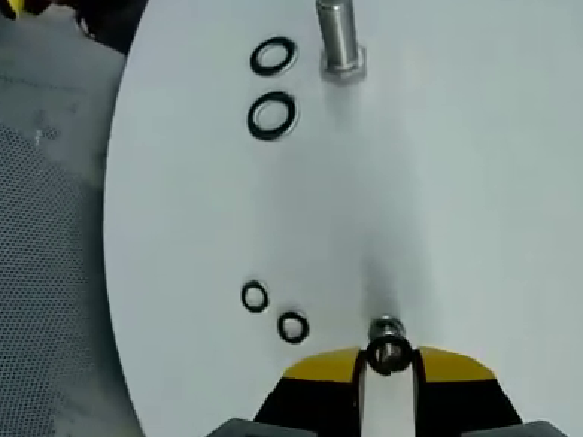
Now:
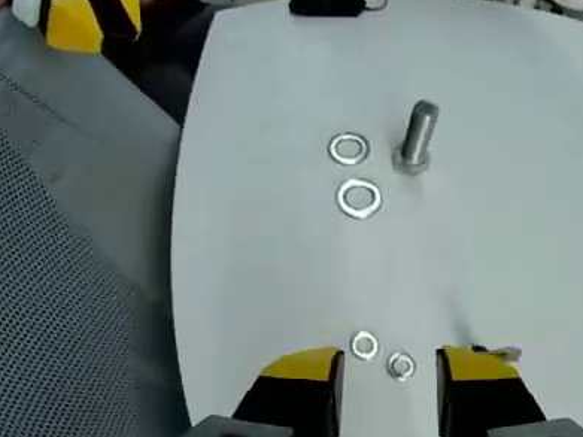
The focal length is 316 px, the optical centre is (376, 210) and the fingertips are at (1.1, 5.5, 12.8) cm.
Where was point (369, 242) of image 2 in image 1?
[276, 169]
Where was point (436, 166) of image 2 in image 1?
[374, 74]
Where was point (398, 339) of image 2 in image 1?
[294, 295]
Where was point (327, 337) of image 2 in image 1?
[221, 290]
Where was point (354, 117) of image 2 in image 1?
[287, 18]
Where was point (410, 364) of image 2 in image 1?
[304, 324]
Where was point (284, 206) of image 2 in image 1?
[195, 131]
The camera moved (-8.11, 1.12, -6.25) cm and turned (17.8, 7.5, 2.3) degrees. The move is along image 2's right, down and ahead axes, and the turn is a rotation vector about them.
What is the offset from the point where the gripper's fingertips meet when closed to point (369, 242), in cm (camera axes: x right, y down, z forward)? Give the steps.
Match in image 1: (276, 169)
Lens distortion: small
Corrected for the turn = (276, 169) rotated by (-17.8, -7.5, -2.3) degrees = (227, 274)
Shift in x = 227 - 369 = -142 px
Pixels from centre = 227 - 376 = -149 px
Depth = (focal length * move right - pixels from centre * move ahead) / shift = (316 * (-8.11) - (-149) * (-6.25)) / (-142) = (-2562.76 - 931.25) / (-142) = -3494.01 / (-142) = 24.6 cm
Right of the camera = (x - centre x) * depth / focal length = (369 - 376) * 24.6 / 316 = -0.5 cm
Down from the camera = (y - centre y) * depth / focal length = (242 - 210) * 24.6 / 316 = 2.5 cm
From the fingertips = (right, down, depth) - fingertips = (-0.5, 2.5, 24.6) - (1.1, 5.5, 12.8) = (-1.6, -3.0, 11.8) cm
Is that point where the fingertips would close? no
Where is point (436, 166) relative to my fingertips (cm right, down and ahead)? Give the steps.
Match in image 1: (374, 74)
Lens distortion: small
Corrected for the turn = (374, 74) rotated by (-17.8, -7.5, -2.3) degrees = (331, 180)
Shift in x = 331 - 436 = -105 px
Pixels from centre = 331 - 376 = -45 px
Depth = (focal length * move right - pixels from centre * move ahead) / shift = (316 * (-8.11) - (-45) * (-6.25)) / (-105) = (-2562.76 - 281.25) / (-105) = -2844.01 / (-105) = 27.1 cm
Right of the camera ~ 5.2 cm
Down from the camera ~ -3.9 cm
From the fingertips = (right, down, depth) - fingertips = (5.2, -3.9, 27.1) - (1.1, 5.5, 12.8) = (4.1, -9.4, 14.3) cm
Is that point where the fingertips would close? no
